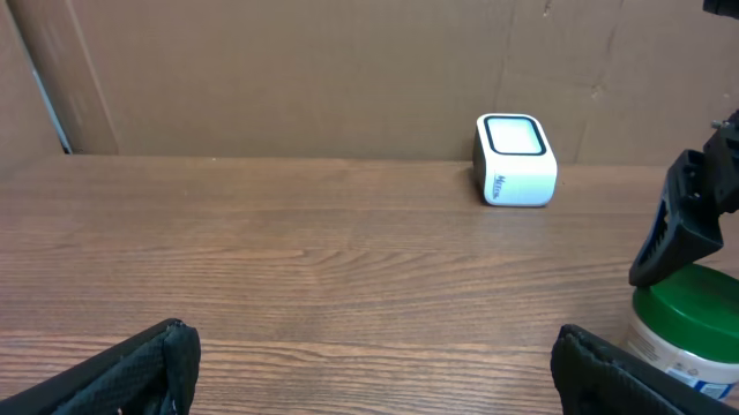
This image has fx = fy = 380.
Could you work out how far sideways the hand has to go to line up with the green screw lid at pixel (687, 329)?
Looks like 17.9 cm right.
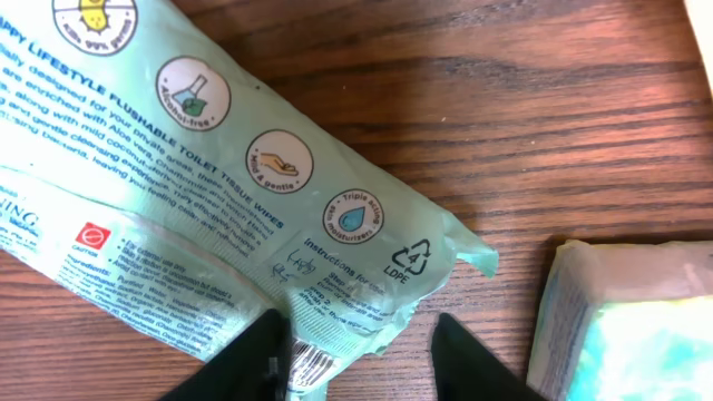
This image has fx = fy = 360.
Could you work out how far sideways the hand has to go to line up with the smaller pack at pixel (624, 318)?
Looks like 5.9 cm right.
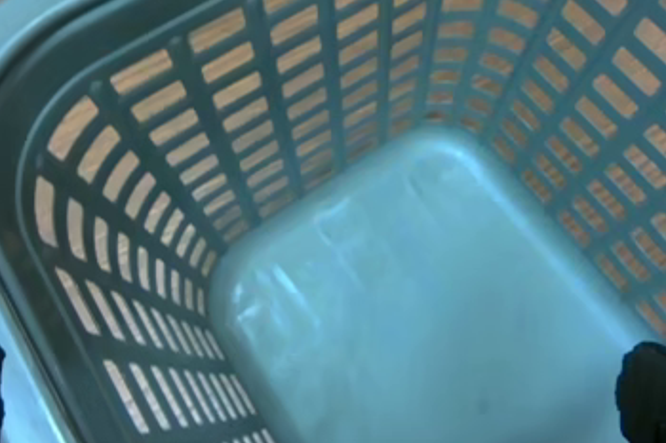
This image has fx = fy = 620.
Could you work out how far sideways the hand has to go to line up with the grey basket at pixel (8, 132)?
Looks like 10.6 cm left.
